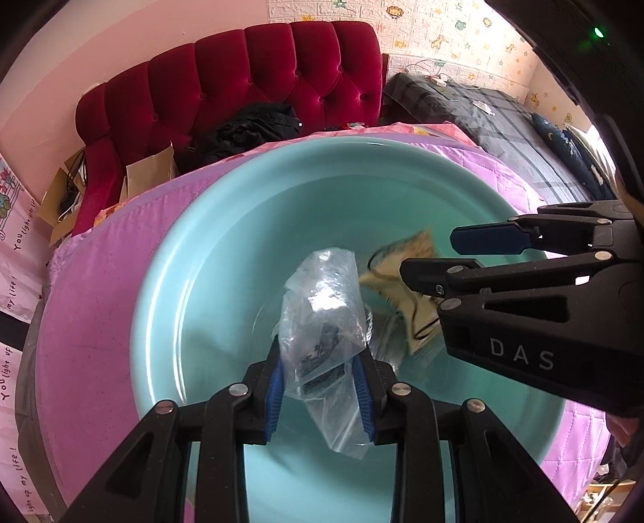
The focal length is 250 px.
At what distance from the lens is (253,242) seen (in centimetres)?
17.5

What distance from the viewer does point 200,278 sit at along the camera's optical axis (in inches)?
5.59

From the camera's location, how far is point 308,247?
0.206 m

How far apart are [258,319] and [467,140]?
1.582 feet

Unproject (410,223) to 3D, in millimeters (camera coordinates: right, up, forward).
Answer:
(74, 33, 201)

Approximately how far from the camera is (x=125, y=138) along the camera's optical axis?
24.39 inches

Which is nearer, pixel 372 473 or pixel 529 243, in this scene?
pixel 529 243

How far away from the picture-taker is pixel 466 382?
162 millimetres

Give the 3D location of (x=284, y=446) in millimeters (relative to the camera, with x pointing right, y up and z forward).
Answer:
(-26, -131, 140)

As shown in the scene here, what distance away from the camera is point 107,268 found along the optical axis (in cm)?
21.2

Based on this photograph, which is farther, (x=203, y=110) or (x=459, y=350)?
(x=203, y=110)

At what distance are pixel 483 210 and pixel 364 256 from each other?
10.6cm

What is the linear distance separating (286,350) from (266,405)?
0.101 ft

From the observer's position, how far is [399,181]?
7.15 inches

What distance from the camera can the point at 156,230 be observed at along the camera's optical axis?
9.45 inches

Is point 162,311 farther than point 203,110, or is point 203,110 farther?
point 203,110

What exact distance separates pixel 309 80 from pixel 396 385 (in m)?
1.018

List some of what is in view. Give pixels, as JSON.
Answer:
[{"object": "crumpled clear plastic bag", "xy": [326, 306]}]
